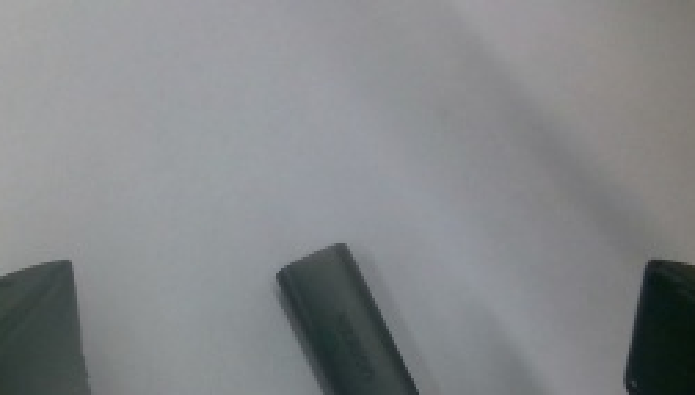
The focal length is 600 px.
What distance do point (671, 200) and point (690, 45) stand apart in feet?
0.159

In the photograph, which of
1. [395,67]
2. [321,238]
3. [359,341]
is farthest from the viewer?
[395,67]

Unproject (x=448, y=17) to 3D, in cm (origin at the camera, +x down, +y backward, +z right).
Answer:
(-5.1, -18.0, 2.9)

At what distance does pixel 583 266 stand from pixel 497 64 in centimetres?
6.1

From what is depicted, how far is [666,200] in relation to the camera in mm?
151

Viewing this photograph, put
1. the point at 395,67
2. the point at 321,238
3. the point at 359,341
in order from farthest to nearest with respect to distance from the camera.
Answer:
the point at 395,67 > the point at 321,238 > the point at 359,341

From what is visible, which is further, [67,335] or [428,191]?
[428,191]

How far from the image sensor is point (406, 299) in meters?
0.142

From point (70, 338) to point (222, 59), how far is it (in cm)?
11.0

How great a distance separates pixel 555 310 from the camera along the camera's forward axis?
5.49 inches

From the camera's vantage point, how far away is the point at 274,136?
164 mm

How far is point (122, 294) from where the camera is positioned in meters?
0.144

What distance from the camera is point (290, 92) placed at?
0.170 m

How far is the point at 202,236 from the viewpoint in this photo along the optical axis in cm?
15.1

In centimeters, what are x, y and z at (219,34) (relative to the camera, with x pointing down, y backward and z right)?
(-4.9, -18.1, -3.9)

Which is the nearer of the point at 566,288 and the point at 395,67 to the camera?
the point at 566,288

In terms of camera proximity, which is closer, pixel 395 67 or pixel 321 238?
pixel 321 238

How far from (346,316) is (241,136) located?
61mm

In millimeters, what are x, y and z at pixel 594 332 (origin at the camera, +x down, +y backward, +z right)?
(30, -137, 55)

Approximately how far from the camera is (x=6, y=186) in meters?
0.159

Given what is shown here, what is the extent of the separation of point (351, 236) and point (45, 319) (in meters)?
0.084

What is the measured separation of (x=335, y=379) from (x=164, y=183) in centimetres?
7.1

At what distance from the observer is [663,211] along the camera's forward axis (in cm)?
15.0
